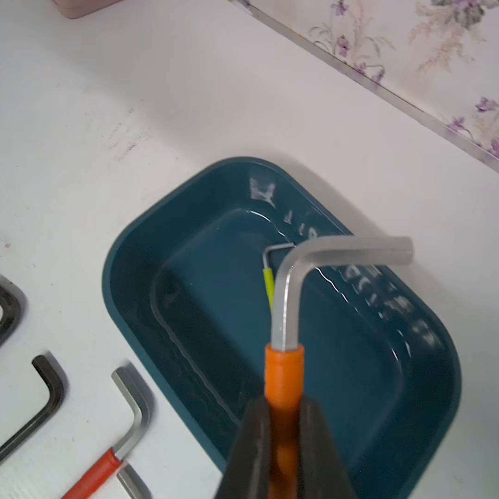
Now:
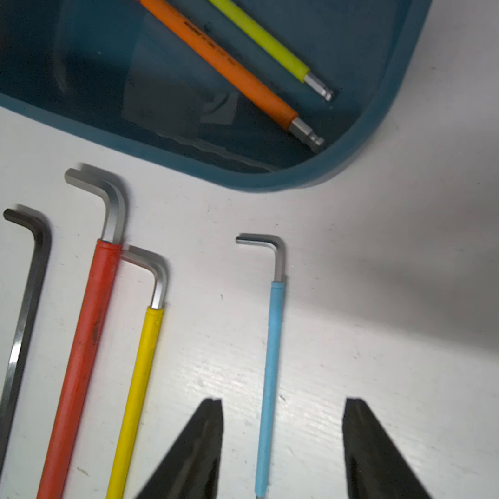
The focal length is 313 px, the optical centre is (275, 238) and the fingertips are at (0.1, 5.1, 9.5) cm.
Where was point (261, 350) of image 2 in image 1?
out of view
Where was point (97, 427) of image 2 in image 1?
out of view
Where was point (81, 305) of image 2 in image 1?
out of view
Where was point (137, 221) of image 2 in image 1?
[145, 444]
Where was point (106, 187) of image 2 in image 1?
[142, 406]
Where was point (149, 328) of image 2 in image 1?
out of view
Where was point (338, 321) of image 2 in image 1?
out of view
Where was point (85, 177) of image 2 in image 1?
[129, 384]
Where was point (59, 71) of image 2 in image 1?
[155, 280]
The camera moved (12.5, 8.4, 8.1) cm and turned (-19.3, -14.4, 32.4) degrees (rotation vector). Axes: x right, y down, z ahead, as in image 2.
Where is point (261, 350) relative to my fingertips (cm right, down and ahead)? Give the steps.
Same point in image 1: out of view, so can't triangulate
Depth ~ 17.7 cm
Right of the camera ~ -0.8 cm
Down from the camera ~ 5.9 cm
Offset = (right, down, depth) - fingertips = (-0.8, 5.9, 17.7) - (0.1, 5.1, 9.5) = (-0.9, 0.8, 8.2) cm
Would closing now pinch that exact spot? no
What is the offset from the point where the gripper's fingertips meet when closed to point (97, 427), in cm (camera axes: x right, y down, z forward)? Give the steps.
Same point in image 1: out of view, so can't triangulate
Depth ~ 20.8 cm
Right of the camera ~ -11.8 cm
Down from the camera ~ 11.8 cm
Offset = (right, down, depth) - fingertips = (-11.8, 11.8, 20.8) - (0.1, 5.1, 9.5) = (-11.9, 6.7, 11.3) cm
Would closing now pinch that exact spot? no
